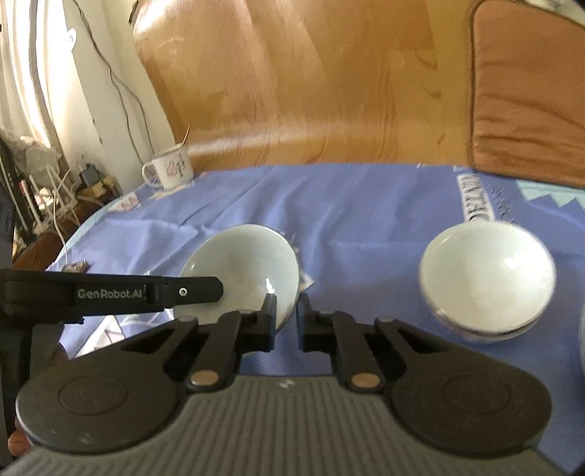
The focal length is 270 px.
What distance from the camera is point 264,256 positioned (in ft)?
0.505

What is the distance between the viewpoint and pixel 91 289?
0.298 ft

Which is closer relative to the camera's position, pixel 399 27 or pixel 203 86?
pixel 399 27

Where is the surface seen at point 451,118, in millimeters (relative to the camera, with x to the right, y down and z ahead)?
(289, -200, 375)

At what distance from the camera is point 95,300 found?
0.302 feet

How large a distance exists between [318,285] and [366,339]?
0.452 feet

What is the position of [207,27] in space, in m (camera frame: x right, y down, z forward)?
(-0.169, -0.451, 0.452)

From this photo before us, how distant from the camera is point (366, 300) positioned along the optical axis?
0.642 ft

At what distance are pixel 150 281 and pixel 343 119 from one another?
467 mm

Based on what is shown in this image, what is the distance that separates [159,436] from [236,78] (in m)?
0.615

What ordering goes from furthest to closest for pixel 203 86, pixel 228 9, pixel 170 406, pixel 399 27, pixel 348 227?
pixel 203 86 > pixel 228 9 > pixel 399 27 > pixel 348 227 > pixel 170 406

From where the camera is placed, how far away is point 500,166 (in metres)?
0.314

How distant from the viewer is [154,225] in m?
0.397

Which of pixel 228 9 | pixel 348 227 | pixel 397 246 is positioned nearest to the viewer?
pixel 397 246

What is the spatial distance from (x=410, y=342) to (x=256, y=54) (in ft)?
1.848

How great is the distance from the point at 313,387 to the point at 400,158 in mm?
456

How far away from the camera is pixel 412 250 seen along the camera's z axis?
223 mm

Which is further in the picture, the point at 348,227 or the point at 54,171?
the point at 54,171

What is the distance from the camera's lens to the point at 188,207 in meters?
0.439

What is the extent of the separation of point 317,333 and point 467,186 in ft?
1.055

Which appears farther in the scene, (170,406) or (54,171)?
(54,171)

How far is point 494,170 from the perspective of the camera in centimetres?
30.8

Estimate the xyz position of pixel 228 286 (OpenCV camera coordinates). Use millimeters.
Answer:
(-33, 31, 160)
